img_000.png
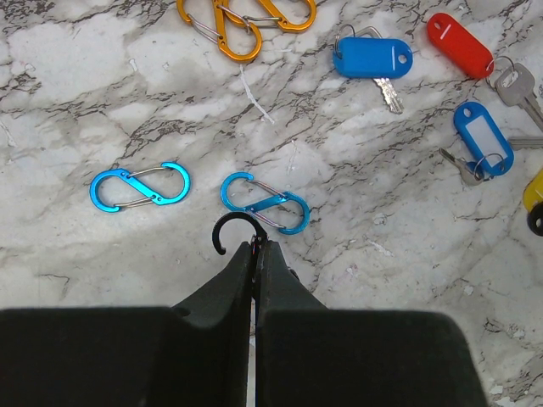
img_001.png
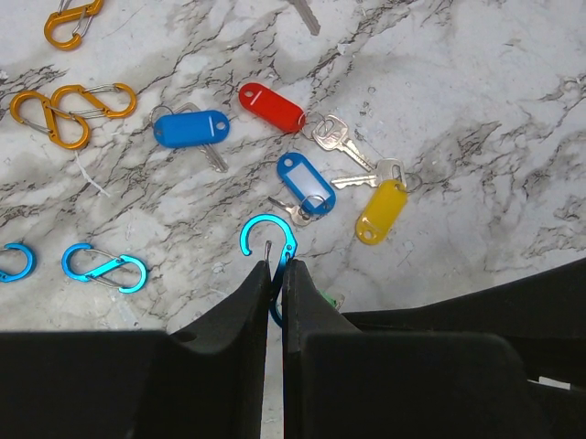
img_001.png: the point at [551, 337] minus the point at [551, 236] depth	-19.0 cm
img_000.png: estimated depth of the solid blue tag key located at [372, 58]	18.7 cm
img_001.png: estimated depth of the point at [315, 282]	23.9 cm
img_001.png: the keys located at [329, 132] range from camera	24.9 cm
